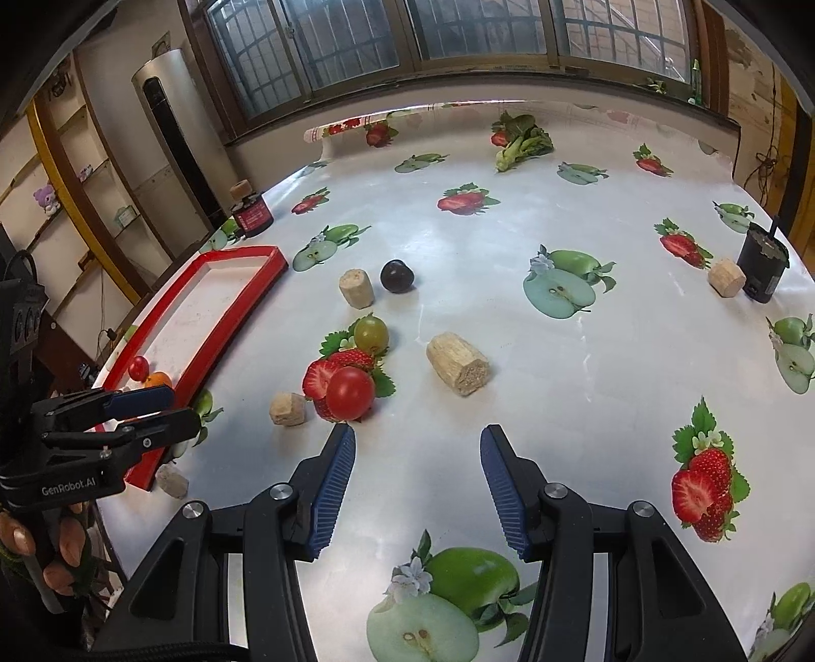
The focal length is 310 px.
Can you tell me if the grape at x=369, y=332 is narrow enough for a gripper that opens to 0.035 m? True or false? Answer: true
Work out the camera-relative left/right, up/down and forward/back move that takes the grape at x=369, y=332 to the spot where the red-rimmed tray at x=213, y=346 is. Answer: left: 0.161 m, down: 0.008 m and forward: 0.037 m
